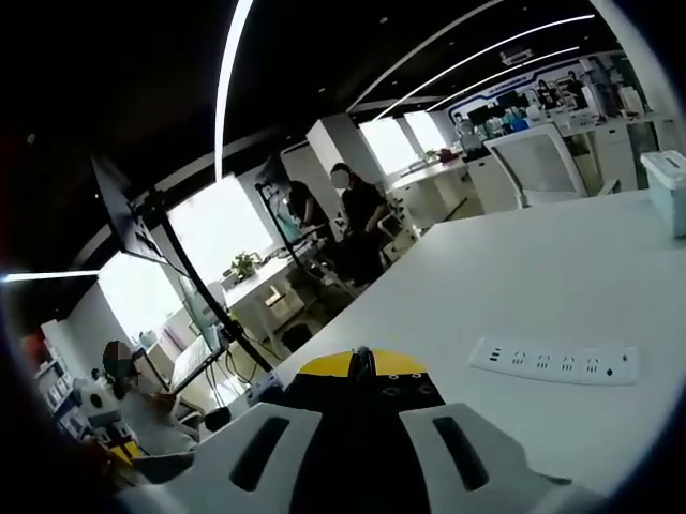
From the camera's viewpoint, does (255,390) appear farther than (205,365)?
No

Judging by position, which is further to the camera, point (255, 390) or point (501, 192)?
point (501, 192)

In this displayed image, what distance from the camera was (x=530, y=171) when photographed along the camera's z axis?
720mm

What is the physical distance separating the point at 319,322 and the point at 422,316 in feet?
6.832

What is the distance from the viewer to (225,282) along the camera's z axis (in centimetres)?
273.0

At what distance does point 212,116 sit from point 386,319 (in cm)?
317.4

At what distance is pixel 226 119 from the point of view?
242.0cm

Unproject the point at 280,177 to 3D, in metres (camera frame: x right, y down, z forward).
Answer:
(-0.585, -0.561, 1.631)

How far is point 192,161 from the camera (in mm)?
2642

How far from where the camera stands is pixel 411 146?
5.375 meters

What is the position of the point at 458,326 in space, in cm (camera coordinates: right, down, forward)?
(19.8, 14.8, 38.8)

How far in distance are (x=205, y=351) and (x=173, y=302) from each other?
385.5cm

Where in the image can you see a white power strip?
(557, 362)

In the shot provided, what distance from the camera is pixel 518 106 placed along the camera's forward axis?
3.290 metres

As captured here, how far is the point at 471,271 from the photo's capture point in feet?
1.708

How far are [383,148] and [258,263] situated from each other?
382.8 cm

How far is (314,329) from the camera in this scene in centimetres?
231.0

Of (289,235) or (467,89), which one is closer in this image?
(289,235)

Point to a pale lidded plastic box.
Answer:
[668,186]
